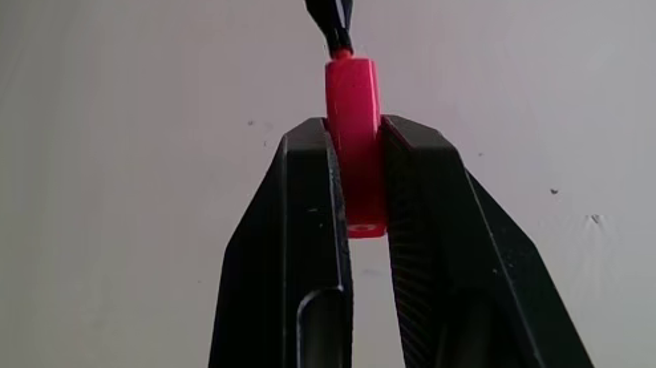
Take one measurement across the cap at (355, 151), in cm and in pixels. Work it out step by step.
Physical span ≈ 3.5 cm
Edges: (350, 51), (361, 239)
Span in pixels = sqrt((361 - 350)^2 + (239 - 51)^2) = 188 px
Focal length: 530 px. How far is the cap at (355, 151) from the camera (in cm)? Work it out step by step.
Distance from the camera = focal length * physical span / span in pixels = 530 * 3.5 / 188 = 9.9 cm
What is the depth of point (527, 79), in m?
0.245
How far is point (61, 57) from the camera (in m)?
0.214
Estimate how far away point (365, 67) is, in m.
0.099
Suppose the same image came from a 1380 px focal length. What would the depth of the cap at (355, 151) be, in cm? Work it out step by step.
Distance from the camera = focal length * physical span / span in pixels = 1380 * 3.5 / 188 = 25.7 cm
